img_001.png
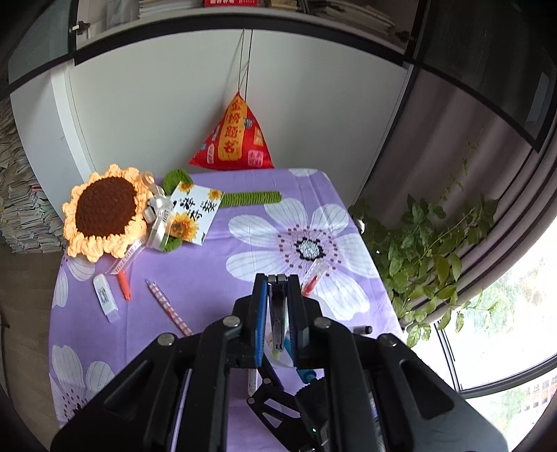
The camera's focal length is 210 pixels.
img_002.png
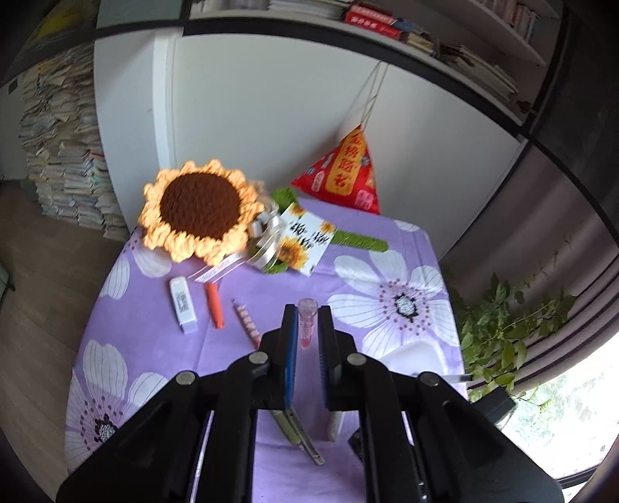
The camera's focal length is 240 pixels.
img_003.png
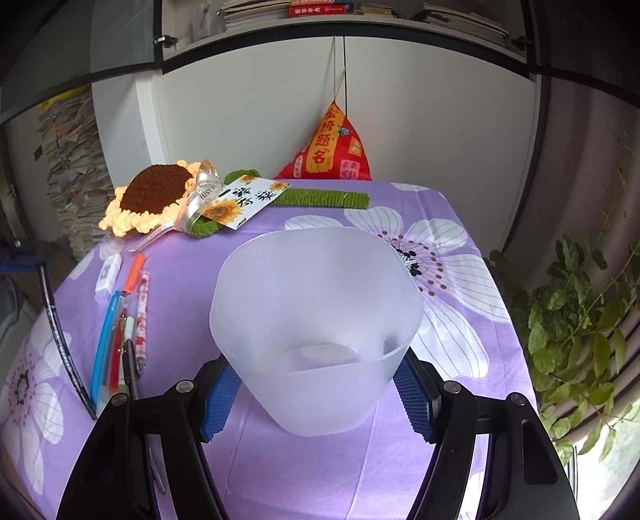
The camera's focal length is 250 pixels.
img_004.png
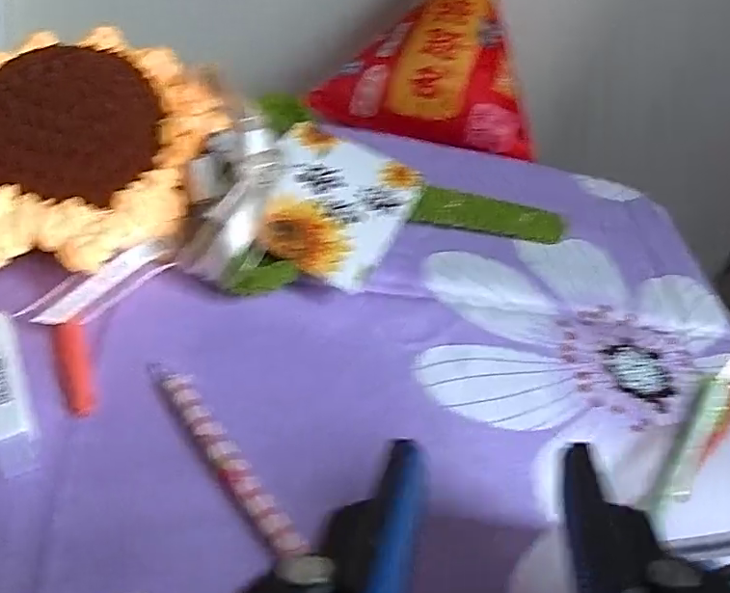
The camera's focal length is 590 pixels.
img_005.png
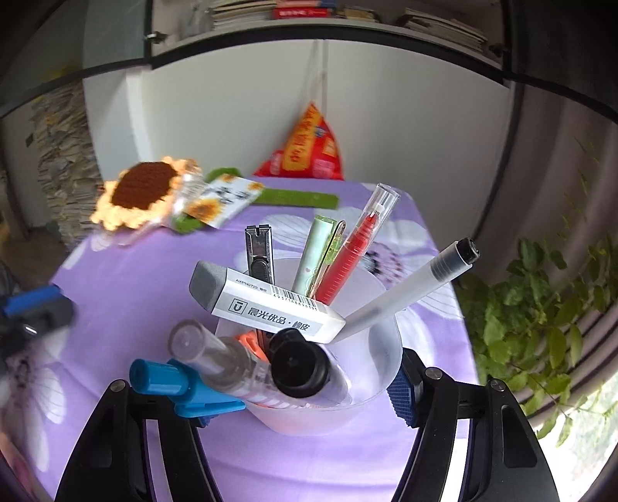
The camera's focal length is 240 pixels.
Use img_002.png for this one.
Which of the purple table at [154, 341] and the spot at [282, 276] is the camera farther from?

The spot at [282, 276]

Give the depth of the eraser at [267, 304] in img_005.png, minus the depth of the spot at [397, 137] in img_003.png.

-41.7 cm

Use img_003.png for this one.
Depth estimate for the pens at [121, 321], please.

17.1 cm

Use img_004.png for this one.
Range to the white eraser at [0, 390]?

21.2 cm

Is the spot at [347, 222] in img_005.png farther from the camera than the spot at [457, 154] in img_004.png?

No

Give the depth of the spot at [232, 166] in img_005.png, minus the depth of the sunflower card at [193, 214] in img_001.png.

28.4 cm

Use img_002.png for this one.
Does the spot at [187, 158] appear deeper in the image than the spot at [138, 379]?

Yes

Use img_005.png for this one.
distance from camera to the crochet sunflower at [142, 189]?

28.1 cm

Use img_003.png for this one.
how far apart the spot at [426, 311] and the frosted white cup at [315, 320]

10.1 cm

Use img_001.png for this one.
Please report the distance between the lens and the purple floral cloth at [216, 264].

30.0 cm

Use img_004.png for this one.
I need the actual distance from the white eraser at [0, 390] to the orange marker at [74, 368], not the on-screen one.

3.7 cm

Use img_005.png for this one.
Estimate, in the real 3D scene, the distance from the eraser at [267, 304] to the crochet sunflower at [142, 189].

33.2 cm

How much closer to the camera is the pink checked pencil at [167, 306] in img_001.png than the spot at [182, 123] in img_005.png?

27.2 cm

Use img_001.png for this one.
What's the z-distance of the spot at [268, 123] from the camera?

56.9 cm

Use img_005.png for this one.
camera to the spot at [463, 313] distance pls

41.2 cm

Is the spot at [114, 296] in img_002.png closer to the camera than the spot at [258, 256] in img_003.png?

No

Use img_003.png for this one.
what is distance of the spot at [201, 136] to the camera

53.3 cm

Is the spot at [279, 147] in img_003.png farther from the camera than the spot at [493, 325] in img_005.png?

Yes

